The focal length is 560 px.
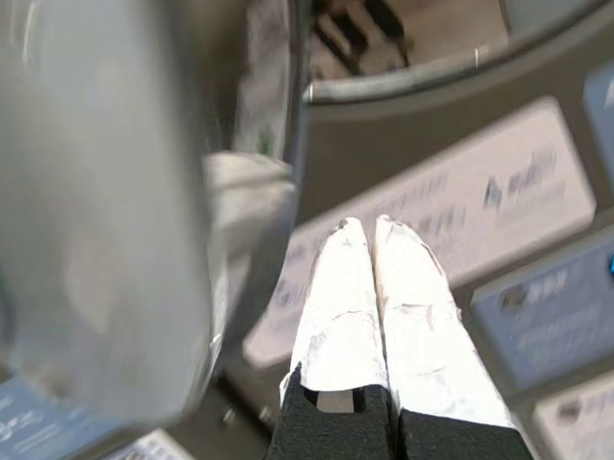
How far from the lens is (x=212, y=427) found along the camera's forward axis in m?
0.55

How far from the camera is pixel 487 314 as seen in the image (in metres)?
0.45

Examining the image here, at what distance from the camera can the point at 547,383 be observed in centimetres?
47.5

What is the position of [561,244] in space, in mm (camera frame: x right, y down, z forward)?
(190, 11, 417)

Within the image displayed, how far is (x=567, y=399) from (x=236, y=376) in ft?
0.96

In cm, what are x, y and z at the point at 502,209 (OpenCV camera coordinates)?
(14.0, -1.5, 40.5)

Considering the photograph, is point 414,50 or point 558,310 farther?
point 558,310

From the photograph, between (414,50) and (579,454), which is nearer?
(414,50)

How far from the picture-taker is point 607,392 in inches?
18.89

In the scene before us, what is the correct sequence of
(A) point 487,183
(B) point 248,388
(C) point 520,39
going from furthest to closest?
(B) point 248,388
(A) point 487,183
(C) point 520,39

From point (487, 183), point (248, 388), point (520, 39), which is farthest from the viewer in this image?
point (248, 388)

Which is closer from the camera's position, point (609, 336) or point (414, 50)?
point (414, 50)

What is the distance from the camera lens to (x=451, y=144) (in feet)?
1.26

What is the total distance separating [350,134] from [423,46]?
0.07 m

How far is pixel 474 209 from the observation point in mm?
405

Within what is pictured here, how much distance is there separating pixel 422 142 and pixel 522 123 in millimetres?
66

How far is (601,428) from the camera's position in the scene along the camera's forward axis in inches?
19.54

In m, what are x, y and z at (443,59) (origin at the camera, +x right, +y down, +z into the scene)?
(0.086, -0.108, 0.360)

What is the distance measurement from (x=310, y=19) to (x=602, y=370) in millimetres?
374

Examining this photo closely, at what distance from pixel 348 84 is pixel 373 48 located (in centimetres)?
2.7

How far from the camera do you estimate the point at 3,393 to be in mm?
499

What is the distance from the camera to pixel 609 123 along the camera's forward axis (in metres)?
0.37

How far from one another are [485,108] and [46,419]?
462 millimetres
